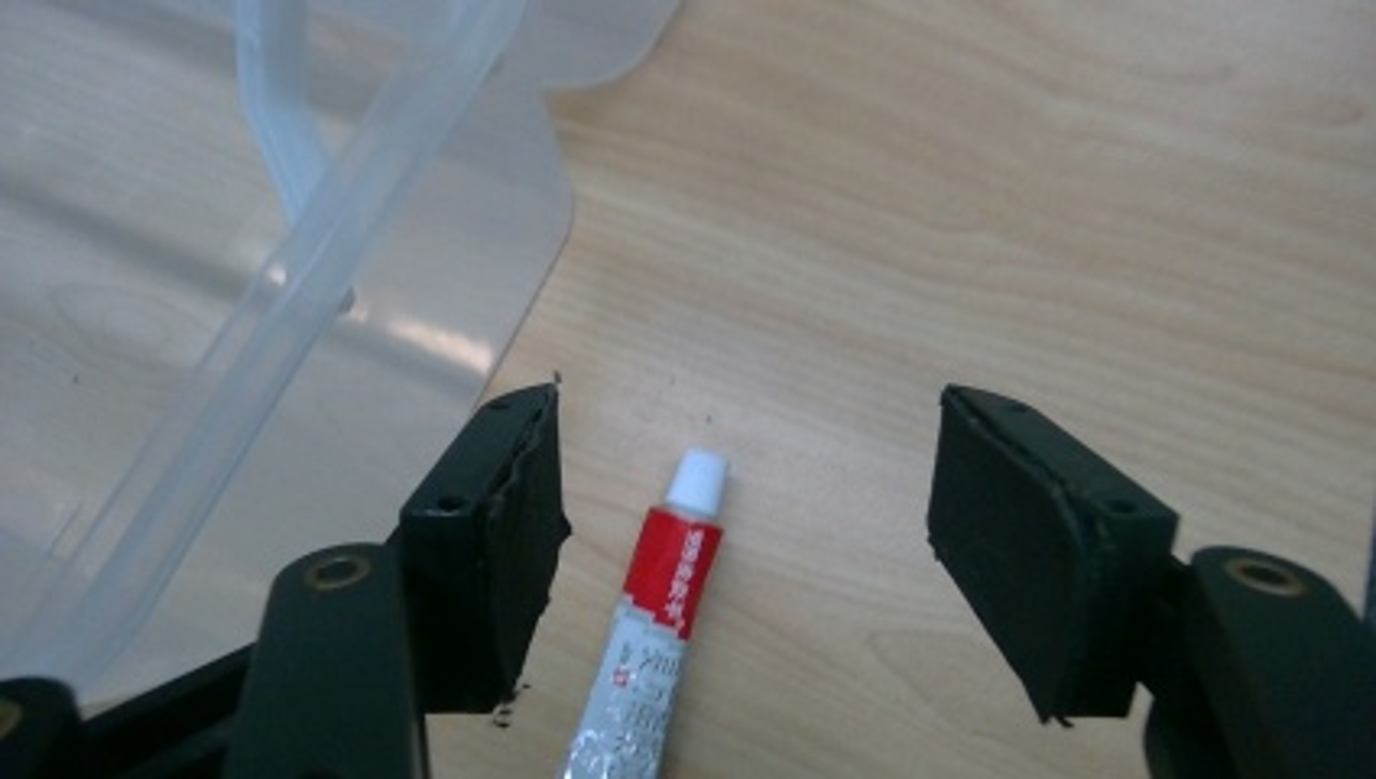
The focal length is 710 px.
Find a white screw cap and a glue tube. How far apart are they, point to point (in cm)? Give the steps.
White screw cap: at (699, 478), depth ≈ 19.5 cm
Glue tube: at (624, 728), depth ≈ 17.4 cm
Offset in the image plane ≈ 6.3 cm
Depth offset = 19.5 - 17.4 = 2.1 cm
Total distance = √(offset in the image plane² + depth offset²) = √(6.3² + 2.1²) = 6.6 cm
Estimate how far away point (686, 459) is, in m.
0.198
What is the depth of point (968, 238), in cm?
22.5
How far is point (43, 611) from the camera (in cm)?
19.9
